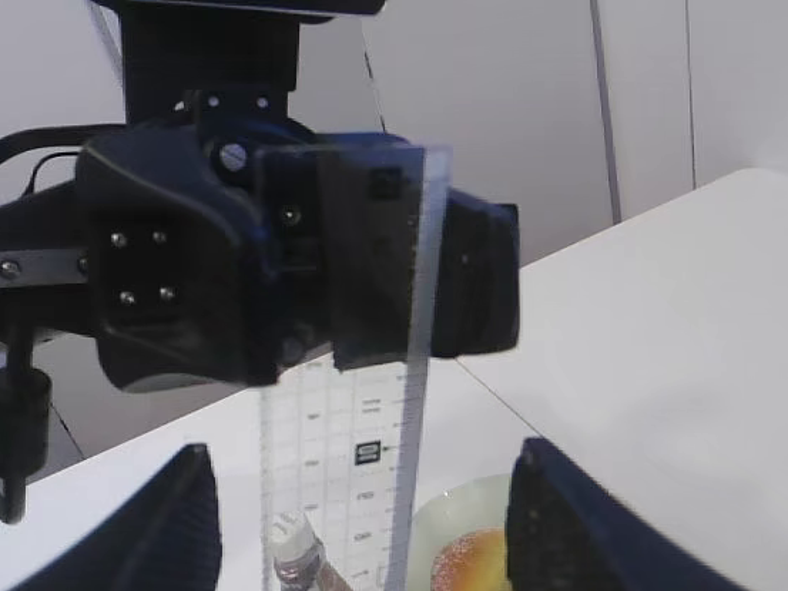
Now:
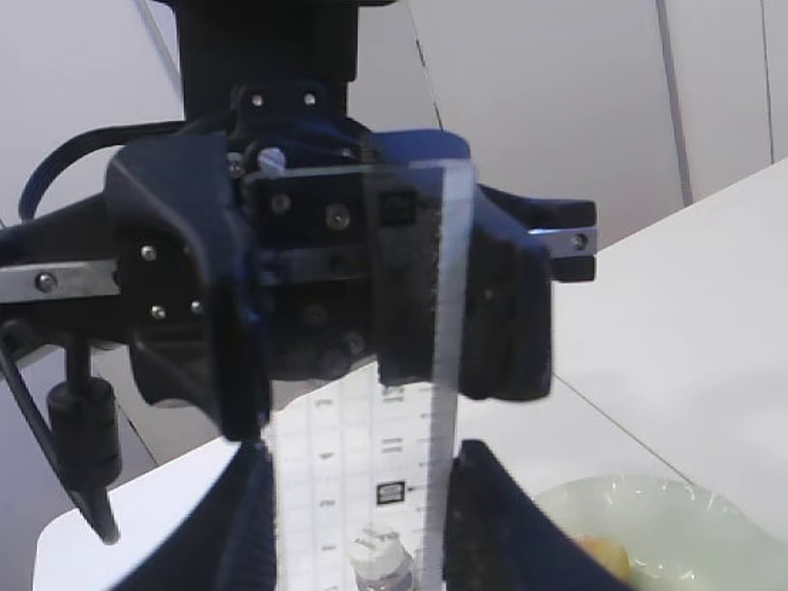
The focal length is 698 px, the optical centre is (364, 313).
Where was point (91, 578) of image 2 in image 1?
[13, 569]
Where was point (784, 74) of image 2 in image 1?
[707, 105]
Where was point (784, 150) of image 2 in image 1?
[705, 176]
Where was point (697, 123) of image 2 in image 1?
[628, 147]
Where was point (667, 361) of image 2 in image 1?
[583, 367]
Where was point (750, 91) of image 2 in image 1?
[676, 119]
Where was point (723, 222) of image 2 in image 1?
[643, 241]
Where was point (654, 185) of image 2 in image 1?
[588, 204]
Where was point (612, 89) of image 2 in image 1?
[550, 109]
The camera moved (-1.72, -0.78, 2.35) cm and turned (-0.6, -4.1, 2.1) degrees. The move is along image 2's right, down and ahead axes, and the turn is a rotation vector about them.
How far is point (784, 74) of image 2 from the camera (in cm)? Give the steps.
Match in image 1: (707, 105)
Lens distortion: small
Without the rotation = (707, 105) rotated by (0.6, 4.1, -2.1) degrees = (764, 75)
Shift in x = 764 - 784 = -20 px
Pixels from centre = 764 - 364 = 400 px
Depth = (focal length · move right - pixels from centre · move ahead) / shift = (698 · (-1.72) - 400 · 2.35) / (-20) = (-1200.56 - 940) / (-20) = -2140.56 / (-20) = 107.0 cm
